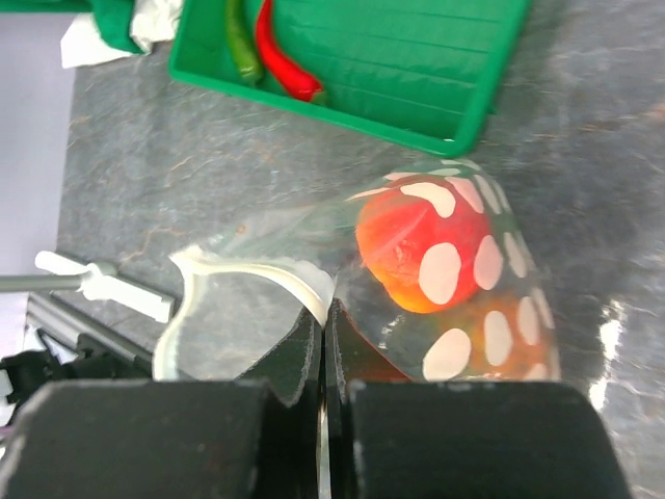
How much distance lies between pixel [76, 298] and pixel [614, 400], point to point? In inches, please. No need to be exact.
31 inches
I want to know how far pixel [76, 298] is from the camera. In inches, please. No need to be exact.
The camera is 28 inches from pixel [76, 298].
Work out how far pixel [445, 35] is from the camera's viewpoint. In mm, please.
361 millimeters, roughly.
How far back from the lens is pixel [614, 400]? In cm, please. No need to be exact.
I'd estimate 30 centimeters.
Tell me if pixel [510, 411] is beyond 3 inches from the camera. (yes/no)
no
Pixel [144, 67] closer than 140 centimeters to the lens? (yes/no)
yes
